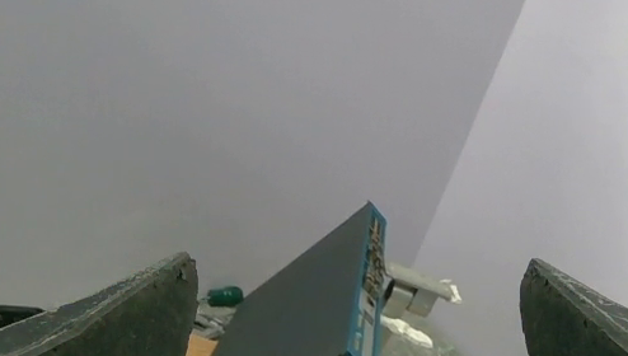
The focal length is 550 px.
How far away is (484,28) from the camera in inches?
42.32

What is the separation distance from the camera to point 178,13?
78.3cm

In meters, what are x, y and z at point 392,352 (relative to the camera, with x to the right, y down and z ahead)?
(0.149, 0.330, 1.013)

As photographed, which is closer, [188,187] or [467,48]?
[188,187]

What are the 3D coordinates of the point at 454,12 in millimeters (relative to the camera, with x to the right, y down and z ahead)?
(265, -312, 1018)

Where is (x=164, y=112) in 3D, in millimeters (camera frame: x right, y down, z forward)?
(-212, -94, 831)

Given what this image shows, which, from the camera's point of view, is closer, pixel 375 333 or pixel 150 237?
pixel 375 333

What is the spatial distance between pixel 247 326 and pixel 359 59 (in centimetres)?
48.1

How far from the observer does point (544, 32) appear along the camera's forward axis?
1042mm

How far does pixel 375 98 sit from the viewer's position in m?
1.01

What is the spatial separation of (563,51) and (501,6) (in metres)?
0.15

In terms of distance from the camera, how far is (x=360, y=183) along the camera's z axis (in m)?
1.08

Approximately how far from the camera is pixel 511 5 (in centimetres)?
108.4

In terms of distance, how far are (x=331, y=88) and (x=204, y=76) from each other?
0.735 ft

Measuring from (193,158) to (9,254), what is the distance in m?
0.28

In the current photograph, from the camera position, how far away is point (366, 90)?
99.5 cm

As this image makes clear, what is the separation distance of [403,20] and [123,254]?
609 mm

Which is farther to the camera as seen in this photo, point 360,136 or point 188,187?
point 360,136

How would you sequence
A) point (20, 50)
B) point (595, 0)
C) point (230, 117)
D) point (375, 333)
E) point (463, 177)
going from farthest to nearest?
point (463, 177), point (595, 0), point (230, 117), point (20, 50), point (375, 333)

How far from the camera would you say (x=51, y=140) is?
2.528 ft

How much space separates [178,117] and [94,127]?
0.374 ft

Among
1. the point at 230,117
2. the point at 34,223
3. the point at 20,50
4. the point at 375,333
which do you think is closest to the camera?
the point at 375,333

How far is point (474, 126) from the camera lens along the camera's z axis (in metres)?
1.16
